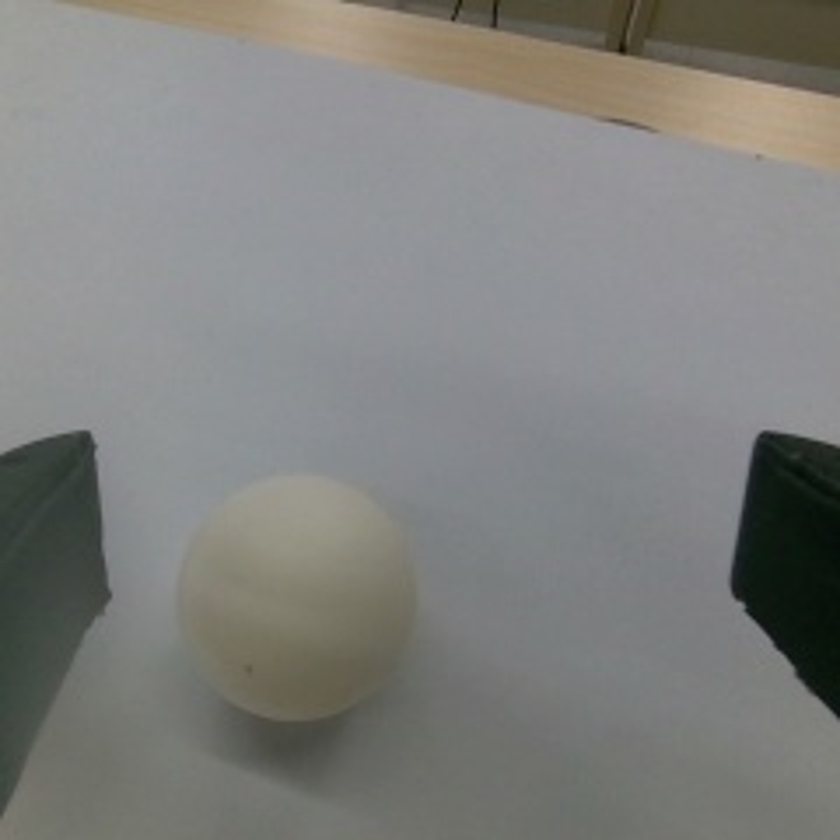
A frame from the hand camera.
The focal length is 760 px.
A grasp on the small cream-white ball @ (299, 593) requires a jaw opening of about 3.8cm.
In the depth comparison of the small cream-white ball @ (299, 593) and the white table sheet @ (449, 264), the closer one is the small cream-white ball.
